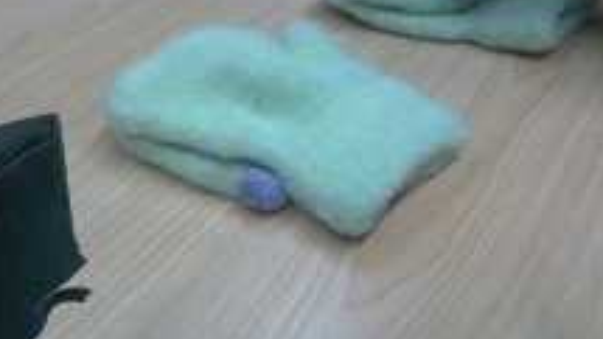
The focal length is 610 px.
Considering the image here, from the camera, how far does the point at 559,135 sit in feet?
0.692

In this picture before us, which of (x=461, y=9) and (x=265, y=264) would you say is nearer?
(x=265, y=264)

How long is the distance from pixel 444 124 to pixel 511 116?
0.044 m

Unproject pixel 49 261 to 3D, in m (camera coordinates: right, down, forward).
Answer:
(-0.036, 0.013, 0.087)

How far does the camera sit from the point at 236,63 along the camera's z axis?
0.213 meters

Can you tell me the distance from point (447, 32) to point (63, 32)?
0.612 ft

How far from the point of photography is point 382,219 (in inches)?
7.28

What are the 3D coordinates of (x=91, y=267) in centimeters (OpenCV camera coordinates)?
(-6.0, 2.8, 17.8)

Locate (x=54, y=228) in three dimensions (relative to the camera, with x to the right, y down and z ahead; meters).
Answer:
(-0.035, 0.008, 0.088)

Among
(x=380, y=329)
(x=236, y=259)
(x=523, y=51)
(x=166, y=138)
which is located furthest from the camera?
(x=523, y=51)

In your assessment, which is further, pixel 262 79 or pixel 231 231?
pixel 262 79

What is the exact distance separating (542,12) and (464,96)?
5.7 cm

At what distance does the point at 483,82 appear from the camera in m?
0.240

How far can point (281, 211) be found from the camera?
0.624 feet

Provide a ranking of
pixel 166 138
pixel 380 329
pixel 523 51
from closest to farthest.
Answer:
1. pixel 380 329
2. pixel 166 138
3. pixel 523 51

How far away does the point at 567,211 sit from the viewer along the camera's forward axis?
0.599 ft

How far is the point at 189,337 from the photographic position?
0.517ft

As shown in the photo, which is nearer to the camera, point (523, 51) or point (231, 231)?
point (231, 231)

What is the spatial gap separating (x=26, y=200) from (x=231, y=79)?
131 mm

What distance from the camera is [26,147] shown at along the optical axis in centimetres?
8.2

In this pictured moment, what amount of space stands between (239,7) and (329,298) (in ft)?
0.625

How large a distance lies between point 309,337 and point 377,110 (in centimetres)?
7.6

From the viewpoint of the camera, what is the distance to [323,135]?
18.9 cm
